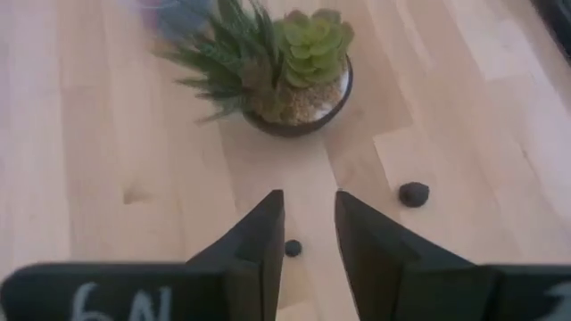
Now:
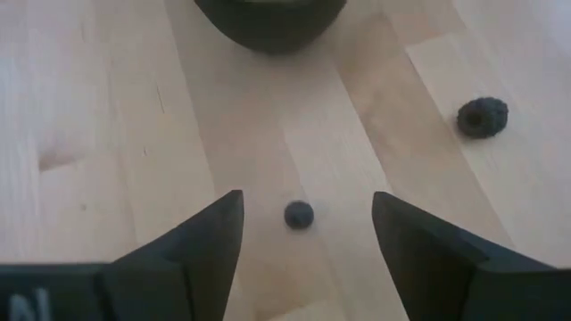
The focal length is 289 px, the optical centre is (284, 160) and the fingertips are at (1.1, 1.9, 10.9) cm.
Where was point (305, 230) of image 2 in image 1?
[296, 257]
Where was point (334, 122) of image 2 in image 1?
[320, 188]
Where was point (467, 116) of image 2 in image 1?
[403, 193]
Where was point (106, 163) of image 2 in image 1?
[168, 202]
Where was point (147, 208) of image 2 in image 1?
[196, 234]
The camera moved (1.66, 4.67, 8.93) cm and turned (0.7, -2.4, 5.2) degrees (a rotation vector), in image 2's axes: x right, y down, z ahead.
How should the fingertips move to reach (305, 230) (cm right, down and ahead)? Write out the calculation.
In image 1: (296, 257)
Lens distortion: small
Without the rotation = (296, 257) rotated by (-0.7, 2.4, -5.2) degrees = (317, 259)
Parallax in y = 259 - 230 = 29 px
Pixels from centre = 259 - 160 = 99 px
Depth = (focal length · move down - pixels from centre · move ahead) / parallax = (289 · 4.67 - 99 · 8.93) / 29 = (1349.63 - 884.07) / 29 = 465.56 / 29 = 16.1 cm
Right of the camera = (x - centre x) · depth / focal length = (305 - 284) · 16.1 / 289 = 1.2 cm
Down from the camera = (y - centre y) · depth / focal length = (230 - 160) · 16.1 / 289 = 3.9 cm
From the fingertips = (right, down, depth) - fingertips = (1.2, 3.9, 16.1) - (1.1, 1.9, 10.9) = (0.1, 2.0, 5.2) cm
Between the fingers? no
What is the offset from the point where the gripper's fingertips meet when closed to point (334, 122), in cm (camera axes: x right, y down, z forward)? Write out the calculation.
In image 1: (320, 188)
Lens distortion: small
Without the rotation = (320, 188) rotated by (-0.7, 2.4, -5.2) degrees = (335, 188)
Parallax in y = 188 - 122 = 66 px
Pixels from centre = 188 - 160 = 28 px
Depth = (focal length · move down - pixels from centre · move ahead) / parallax = (289 · 4.67 - 28 · 8.93) / 66 = (1349.63 - 250.04) / 66 = 1099.59 / 66 = 16.7 cm
Right of the camera = (x - centre x) · depth / focal length = (334 - 284) · 16.7 / 289 = 2.9 cm
Down from the camera = (y - centre y) · depth / focal length = (122 - 160) · 16.7 / 289 = -2.2 cm
From the fingertips = (right, down, depth) - fingertips = (2.9, -2.2, 16.7) - (1.1, 1.9, 10.9) = (1.8, -4.1, 5.8) cm
Between the fingers? no
